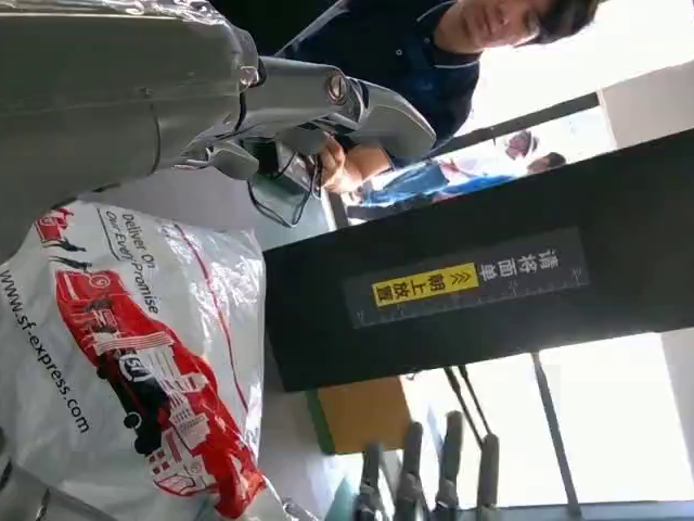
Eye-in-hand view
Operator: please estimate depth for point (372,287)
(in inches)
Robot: 17.1 in.
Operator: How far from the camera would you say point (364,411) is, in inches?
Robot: 23.9 in.
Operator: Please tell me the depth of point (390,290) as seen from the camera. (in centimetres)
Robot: 42.9 cm.
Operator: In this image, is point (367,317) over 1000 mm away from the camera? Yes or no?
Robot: No.
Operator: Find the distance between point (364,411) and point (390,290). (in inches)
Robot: 9.7 in.
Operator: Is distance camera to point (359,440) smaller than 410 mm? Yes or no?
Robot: No.
